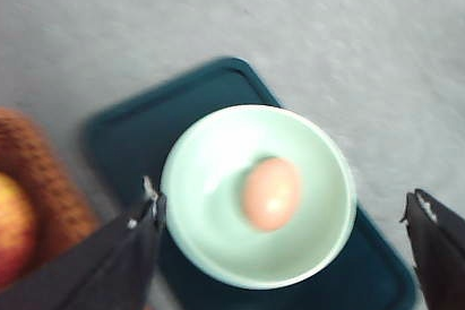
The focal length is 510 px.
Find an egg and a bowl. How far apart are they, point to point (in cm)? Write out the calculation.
Egg: pixel (273, 192), depth: about 40.3 cm
Bowl: pixel (209, 204), depth: about 41.0 cm
Gap in the image plane: about 5.2 cm
Depth gap = 41.0 - 40.3 = 0.7 cm
Total distance = sqrt(gap in the image plane^2 + depth gap^2) = sqrt(5.2^2 + 0.7^2) = 5.2 cm
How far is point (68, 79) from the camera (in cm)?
44.8
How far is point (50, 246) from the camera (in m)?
0.34
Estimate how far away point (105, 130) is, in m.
0.43
